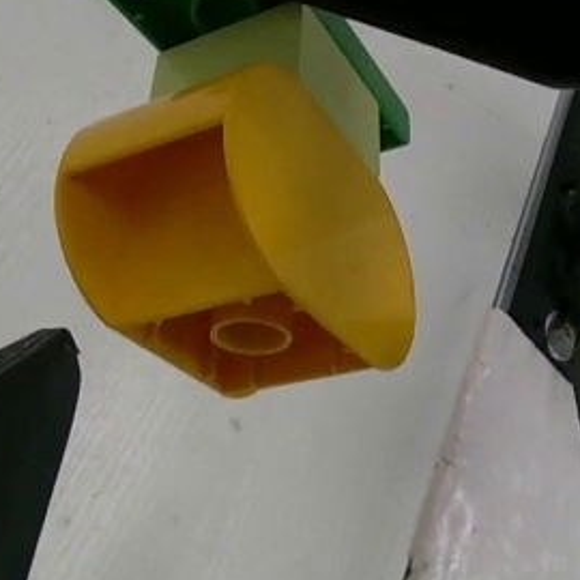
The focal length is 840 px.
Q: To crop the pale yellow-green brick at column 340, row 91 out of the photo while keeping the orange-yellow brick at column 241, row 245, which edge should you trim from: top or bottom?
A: top
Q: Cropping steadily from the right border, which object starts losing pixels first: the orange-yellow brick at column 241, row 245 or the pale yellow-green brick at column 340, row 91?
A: the pale yellow-green brick
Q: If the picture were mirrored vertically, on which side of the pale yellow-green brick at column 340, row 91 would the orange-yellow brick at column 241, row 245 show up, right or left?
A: left
